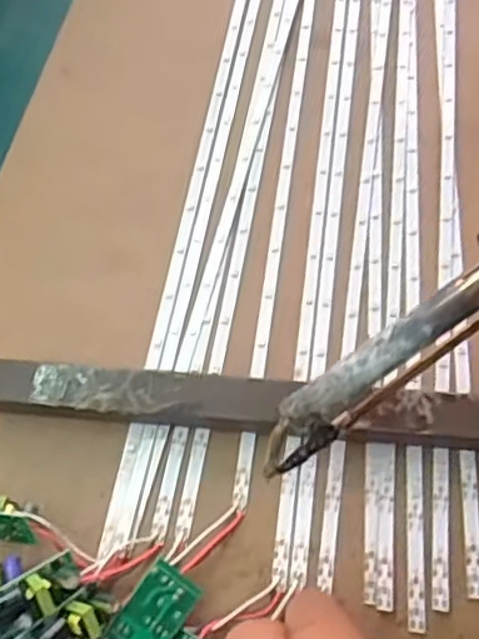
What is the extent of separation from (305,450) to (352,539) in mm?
57

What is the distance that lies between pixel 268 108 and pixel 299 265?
0.09 meters

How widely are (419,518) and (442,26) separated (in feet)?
0.86

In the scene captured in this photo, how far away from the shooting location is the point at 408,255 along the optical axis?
1.149ft

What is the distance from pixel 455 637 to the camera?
278 millimetres

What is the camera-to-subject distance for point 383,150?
374mm

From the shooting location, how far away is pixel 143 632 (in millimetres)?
264

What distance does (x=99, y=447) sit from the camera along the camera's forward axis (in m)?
0.31

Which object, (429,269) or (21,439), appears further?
(429,269)

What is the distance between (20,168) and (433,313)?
22.5cm

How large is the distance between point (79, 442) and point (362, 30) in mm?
269

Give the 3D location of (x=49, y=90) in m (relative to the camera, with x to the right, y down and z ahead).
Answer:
(-0.105, -0.127, 0.394)

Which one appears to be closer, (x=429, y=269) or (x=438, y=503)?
(x=438, y=503)

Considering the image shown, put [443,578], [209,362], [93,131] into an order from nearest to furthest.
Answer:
1. [443,578]
2. [209,362]
3. [93,131]

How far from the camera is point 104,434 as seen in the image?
1.029ft

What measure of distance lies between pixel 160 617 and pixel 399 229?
0.21 meters

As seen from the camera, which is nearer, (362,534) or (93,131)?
(362,534)

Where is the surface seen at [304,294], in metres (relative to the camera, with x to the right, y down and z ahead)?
(0.030, -0.012, 0.341)

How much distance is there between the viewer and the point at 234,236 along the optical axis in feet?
1.16

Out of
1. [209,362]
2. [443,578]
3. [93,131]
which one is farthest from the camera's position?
[93,131]

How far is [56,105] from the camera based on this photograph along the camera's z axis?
385 mm

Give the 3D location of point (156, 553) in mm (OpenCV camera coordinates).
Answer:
(-33, 93, 287)

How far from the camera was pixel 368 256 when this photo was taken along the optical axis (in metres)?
0.35
